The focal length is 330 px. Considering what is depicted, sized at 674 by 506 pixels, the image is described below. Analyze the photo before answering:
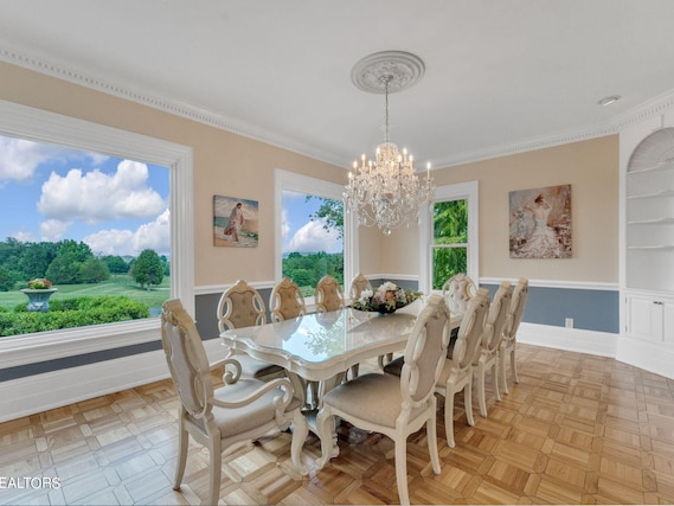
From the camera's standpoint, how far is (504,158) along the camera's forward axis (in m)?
4.73

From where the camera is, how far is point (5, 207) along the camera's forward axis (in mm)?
2557

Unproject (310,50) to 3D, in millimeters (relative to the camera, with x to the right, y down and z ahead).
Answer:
(-198, -1525, 2484)

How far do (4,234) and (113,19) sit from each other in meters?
1.83

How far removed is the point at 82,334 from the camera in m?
2.83

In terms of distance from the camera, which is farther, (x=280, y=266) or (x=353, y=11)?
(x=280, y=266)

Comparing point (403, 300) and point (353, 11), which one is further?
point (403, 300)

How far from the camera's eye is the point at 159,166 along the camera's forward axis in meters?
3.34

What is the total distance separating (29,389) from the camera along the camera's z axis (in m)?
2.52

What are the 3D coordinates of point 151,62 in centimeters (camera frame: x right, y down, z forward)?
(-150, -154, 264)

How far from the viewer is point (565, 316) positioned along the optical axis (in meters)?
4.31

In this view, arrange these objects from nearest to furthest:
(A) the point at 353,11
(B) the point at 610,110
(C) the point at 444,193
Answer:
1. (A) the point at 353,11
2. (B) the point at 610,110
3. (C) the point at 444,193

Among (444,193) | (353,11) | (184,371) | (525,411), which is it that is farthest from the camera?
(444,193)

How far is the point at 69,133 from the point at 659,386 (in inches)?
224

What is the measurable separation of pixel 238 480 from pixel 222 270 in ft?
7.61

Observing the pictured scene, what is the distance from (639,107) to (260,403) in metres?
4.64

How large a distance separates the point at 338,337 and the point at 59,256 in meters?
2.54

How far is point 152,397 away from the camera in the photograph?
9.34ft

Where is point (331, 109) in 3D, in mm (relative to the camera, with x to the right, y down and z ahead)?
(-66, -1530, 3523)

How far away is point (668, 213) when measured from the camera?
3.66 m

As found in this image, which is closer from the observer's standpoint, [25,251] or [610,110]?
[25,251]

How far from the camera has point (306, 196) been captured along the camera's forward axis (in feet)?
16.2

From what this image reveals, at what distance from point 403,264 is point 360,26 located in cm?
413
